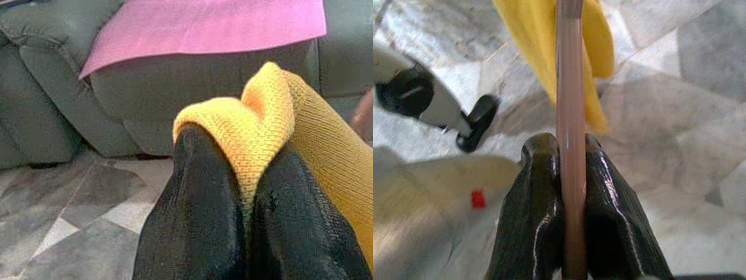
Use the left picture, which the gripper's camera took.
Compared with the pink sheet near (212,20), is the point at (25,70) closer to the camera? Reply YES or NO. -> NO
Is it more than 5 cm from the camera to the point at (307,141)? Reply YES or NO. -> YES
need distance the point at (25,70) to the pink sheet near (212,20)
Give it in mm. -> 568 mm
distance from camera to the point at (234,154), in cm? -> Around 7.5 cm.
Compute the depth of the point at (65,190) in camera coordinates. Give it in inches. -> 52.4 in, roughly.
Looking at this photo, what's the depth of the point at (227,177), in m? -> Estimated at 0.069 m.
